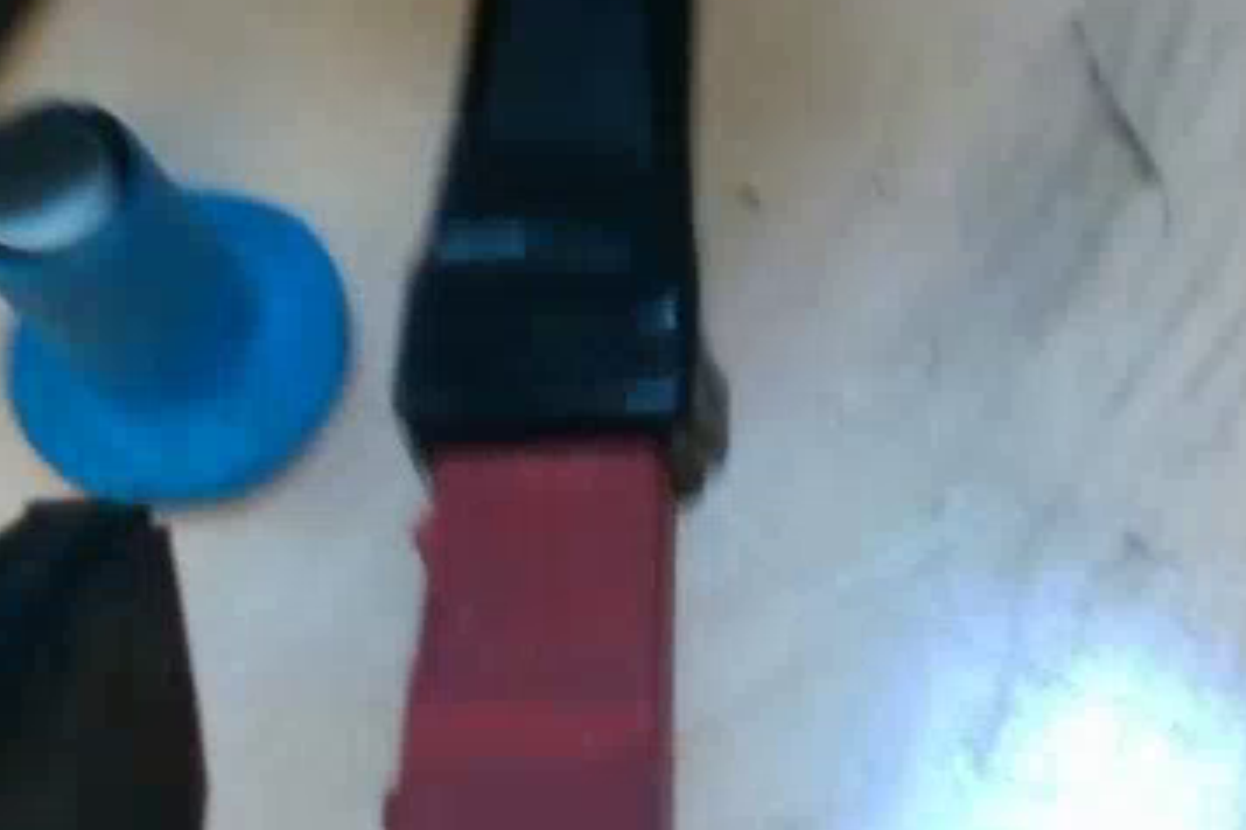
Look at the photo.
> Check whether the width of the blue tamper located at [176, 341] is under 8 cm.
Yes.
